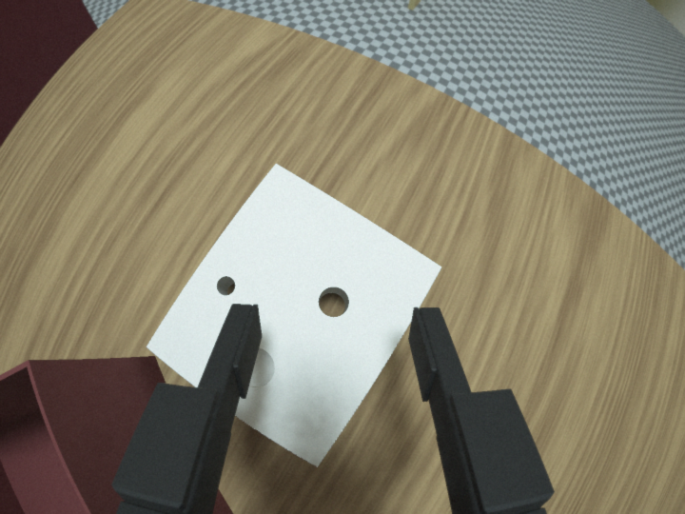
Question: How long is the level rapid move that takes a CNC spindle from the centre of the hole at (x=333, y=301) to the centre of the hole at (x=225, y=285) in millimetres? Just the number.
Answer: 57

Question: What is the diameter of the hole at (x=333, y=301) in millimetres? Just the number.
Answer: 16

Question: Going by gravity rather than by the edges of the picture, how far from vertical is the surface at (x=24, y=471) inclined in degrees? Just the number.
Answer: 90

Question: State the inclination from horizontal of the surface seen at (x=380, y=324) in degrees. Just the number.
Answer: 0

